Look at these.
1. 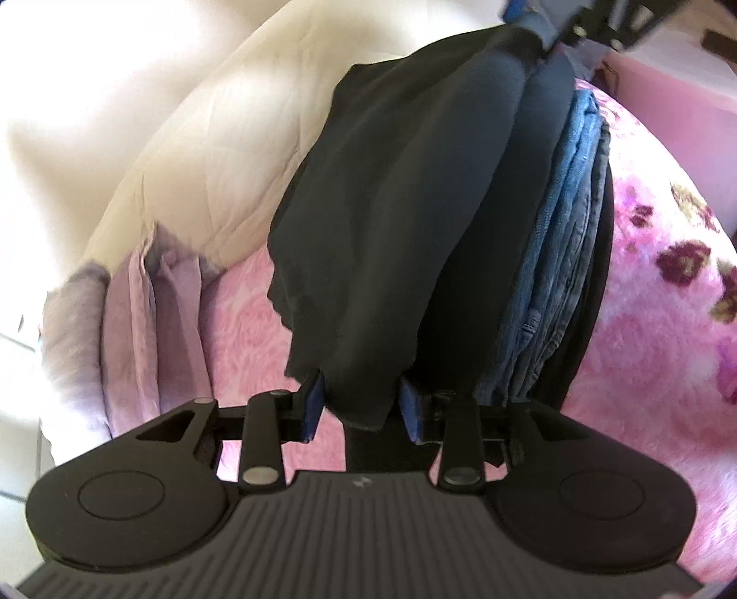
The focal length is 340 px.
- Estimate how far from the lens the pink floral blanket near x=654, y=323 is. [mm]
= 220
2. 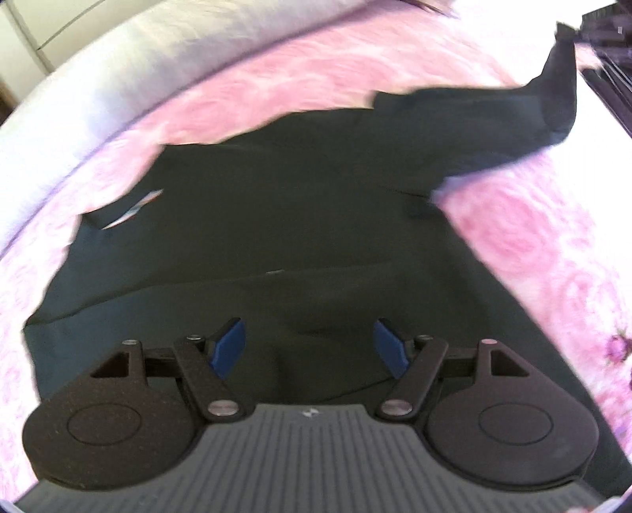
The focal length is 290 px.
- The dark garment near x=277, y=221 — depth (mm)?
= 256
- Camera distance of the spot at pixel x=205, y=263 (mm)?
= 250
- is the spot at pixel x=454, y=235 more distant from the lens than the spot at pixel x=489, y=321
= yes
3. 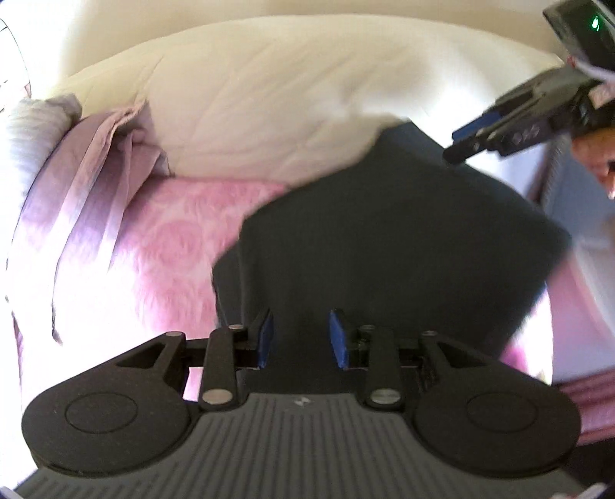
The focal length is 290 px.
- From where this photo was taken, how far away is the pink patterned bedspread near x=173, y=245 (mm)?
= 483
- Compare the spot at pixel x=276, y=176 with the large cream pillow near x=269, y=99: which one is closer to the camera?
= large cream pillow near x=269, y=99
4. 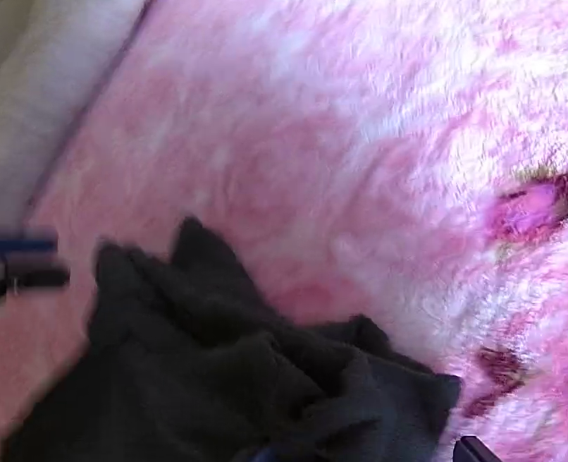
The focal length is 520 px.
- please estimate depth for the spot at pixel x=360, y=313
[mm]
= 227
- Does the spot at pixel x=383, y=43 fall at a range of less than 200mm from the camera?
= no
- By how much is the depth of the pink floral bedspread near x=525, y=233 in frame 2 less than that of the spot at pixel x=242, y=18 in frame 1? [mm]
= 216
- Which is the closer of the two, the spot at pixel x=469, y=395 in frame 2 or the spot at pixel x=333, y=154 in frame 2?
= spot at pixel x=469, y=395 in frame 2
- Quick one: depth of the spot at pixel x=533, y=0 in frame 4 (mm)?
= 251
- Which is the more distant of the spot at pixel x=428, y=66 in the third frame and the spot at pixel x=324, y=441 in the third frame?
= spot at pixel x=428, y=66 in the third frame
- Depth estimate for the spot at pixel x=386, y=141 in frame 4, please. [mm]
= 270
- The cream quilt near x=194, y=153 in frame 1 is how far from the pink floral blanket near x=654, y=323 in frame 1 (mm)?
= 619
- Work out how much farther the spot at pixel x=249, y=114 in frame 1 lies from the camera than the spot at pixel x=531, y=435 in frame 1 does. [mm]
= 333
